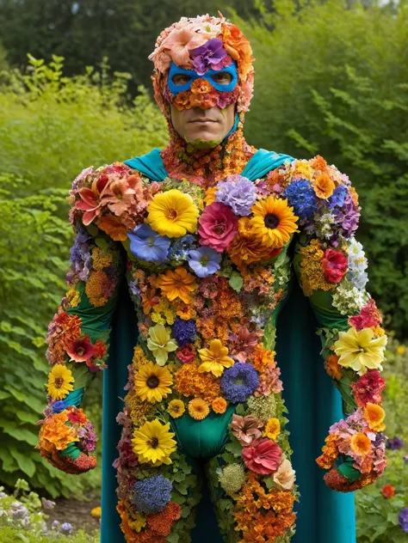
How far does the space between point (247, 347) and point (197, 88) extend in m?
0.80

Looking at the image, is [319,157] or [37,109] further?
[37,109]

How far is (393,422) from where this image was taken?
623 centimetres

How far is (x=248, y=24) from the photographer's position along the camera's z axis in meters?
12.2

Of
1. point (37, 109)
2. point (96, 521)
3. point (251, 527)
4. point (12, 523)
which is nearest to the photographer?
point (251, 527)

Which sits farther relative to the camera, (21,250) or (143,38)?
(143,38)

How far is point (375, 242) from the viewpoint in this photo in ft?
29.5

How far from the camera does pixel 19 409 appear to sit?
569 centimetres

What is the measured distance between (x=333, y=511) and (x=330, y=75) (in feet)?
23.0

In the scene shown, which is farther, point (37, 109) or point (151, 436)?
point (37, 109)

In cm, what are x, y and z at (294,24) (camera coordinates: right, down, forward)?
(97, -265, 1037)

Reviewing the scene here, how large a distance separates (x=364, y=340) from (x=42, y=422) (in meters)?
1.03

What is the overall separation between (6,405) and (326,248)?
10.5 feet

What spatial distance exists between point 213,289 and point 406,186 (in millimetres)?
6457

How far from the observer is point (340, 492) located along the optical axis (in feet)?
10.5

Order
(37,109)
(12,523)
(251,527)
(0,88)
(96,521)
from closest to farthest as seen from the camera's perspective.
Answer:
1. (251,527)
2. (12,523)
3. (96,521)
4. (37,109)
5. (0,88)

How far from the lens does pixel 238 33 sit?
3.02 m

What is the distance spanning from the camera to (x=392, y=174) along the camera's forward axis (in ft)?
30.2

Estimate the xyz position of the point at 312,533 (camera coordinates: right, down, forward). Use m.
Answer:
(0.37, 0.89, 3.27)

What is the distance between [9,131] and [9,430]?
83.6 inches

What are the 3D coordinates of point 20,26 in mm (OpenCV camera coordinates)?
(-4626, -6186, 24344)

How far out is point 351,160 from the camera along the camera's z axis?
940 centimetres

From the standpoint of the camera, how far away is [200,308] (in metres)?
2.95
